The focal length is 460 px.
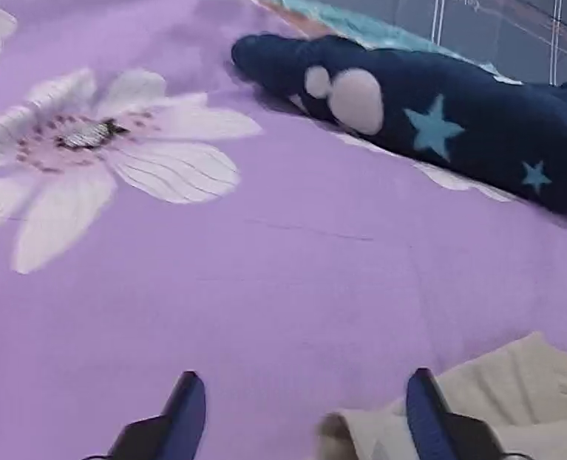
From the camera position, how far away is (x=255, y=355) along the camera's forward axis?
0.175 metres

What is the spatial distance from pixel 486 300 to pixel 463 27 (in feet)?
2.435

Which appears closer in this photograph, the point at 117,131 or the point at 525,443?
the point at 525,443

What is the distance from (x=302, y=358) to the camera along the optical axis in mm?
177

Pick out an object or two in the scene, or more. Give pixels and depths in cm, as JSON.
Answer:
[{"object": "purple flowered bedspread", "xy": [93, 318], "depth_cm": 17.9}]

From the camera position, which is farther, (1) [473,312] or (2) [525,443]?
(1) [473,312]

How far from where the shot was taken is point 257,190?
26.0cm

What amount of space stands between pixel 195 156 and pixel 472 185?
206 millimetres

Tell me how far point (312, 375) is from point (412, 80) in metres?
0.297

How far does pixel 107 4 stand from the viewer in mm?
436

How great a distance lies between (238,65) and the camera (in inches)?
18.38

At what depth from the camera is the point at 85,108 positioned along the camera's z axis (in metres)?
0.329

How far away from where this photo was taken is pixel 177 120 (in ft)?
1.068

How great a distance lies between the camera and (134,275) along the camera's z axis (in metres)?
0.199

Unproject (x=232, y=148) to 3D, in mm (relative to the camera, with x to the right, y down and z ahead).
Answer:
(-33, -54, 293)

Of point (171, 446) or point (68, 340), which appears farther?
point (68, 340)

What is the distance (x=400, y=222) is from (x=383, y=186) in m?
0.035

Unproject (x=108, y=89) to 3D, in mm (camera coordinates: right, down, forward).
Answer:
(-148, -120, 354)
